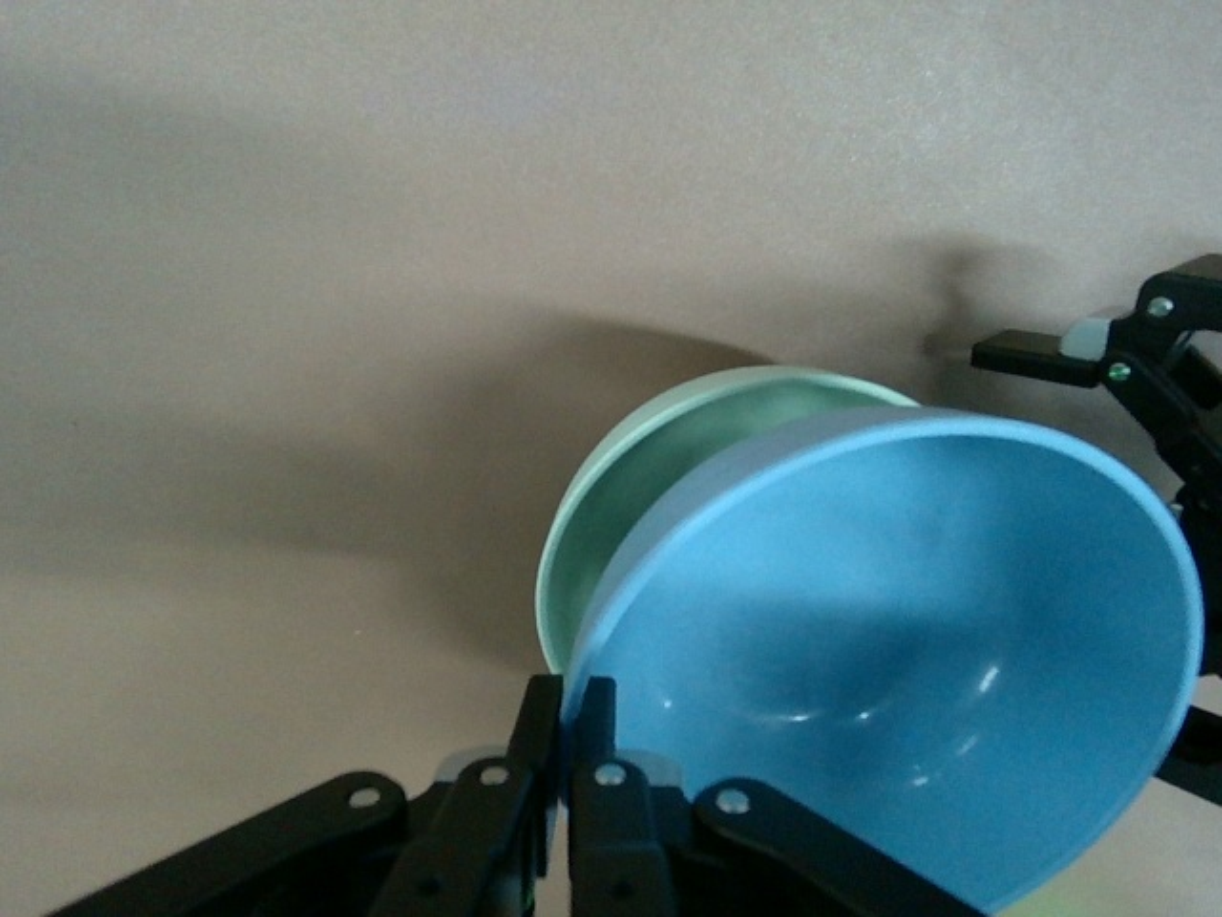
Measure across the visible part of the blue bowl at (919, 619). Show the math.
Physical span ≈ 11.7 cm
Edges: (642, 520), (1174, 731)
Span in pixels = √((1174 - 642)² + (731 - 520)²) = 572 px
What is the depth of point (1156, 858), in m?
0.351
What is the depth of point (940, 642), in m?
0.187
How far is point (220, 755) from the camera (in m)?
0.283
